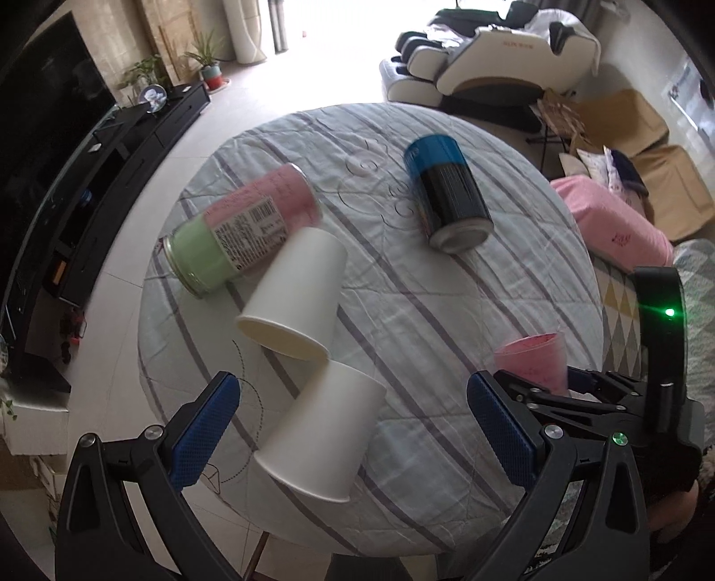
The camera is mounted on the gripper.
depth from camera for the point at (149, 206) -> 111.5 cm
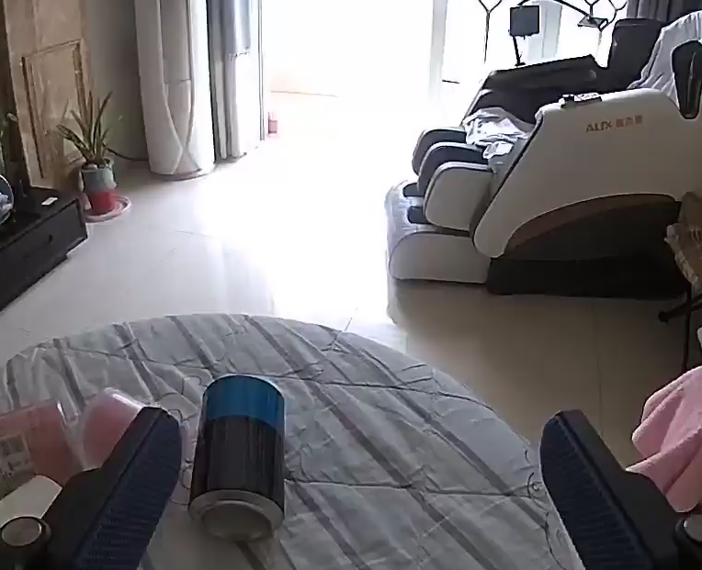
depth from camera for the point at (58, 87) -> 208.8 cm
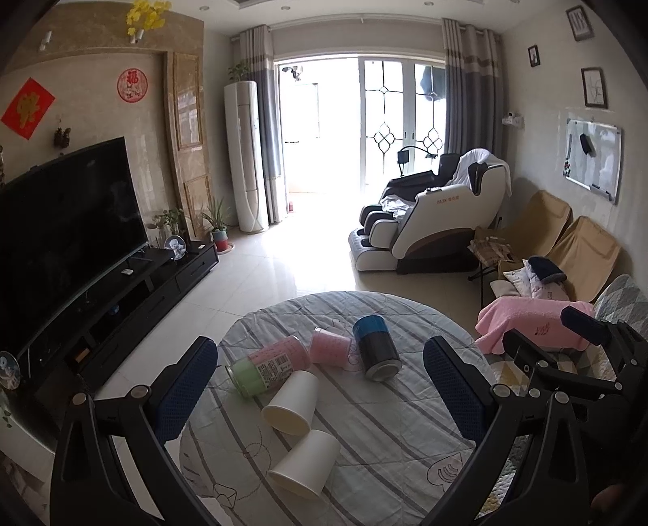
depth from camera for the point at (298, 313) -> 54.6 cm
